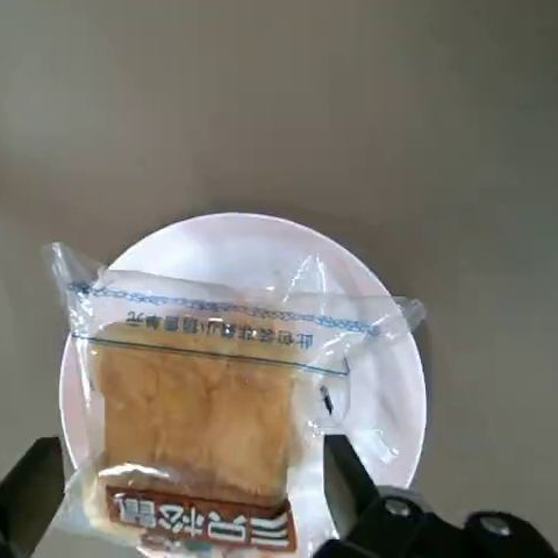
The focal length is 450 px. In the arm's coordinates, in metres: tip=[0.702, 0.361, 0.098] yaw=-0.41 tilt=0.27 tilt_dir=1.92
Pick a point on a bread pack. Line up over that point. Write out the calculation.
Bread pack: at (197, 417)
Where the gripper would land: (210, 423)
Offset right in the image ≈ -0.005 m
Offset up in the image ≈ 0.002 m
Image right, in the arm's axes = (cos(yaw), sin(yaw)) = (cos(-0.41), sin(-0.41)) = (0.917, -0.399)
Image up, in the arm's axes = (-sin(yaw), cos(yaw)) = (0.399, 0.917)
Move = offset right × image right + offset up × image up = -0.005 × (0.917, -0.399) + 0.002 × (0.399, 0.917) = (-0.004, 0.004) m
New position = tip + move = (0.702, 0.361) + (-0.004, 0.004) = (0.698, 0.365) m
Length of the move = √((-0.004)² + 0.004²) = 0.006 m
Already lined up (within 0.02 m)? 0.006 < 0.02, so yes
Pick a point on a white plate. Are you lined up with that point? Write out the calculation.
White plate: at (399, 401)
Where the gripper would land: (210, 423)
Offset right in the image ≈ 0.080 m
Offset up in the image ≈ 0.002 m
Image right, in the arm's axes = (cos(yaw), sin(yaw)) = (cos(-0.41), sin(-0.41)) = (0.917, -0.399)
Image up, in the arm's axes = (-sin(yaw), cos(yaw)) = (0.399, 0.917)
Move = offset right × image right + offset up × image up = 0.080 × (0.917, -0.399) + 0.002 × (0.399, 0.917) = (0.074, -0.030) m
New position = tip + move = (0.702, 0.361) + (0.074, -0.030) = (0.776, 0.331) m
Length of the move = √(0.074² + (-0.030)²) = 0.080 m
Lined up (within 0.02 m)? 0.080 ≥ 0.02, so no
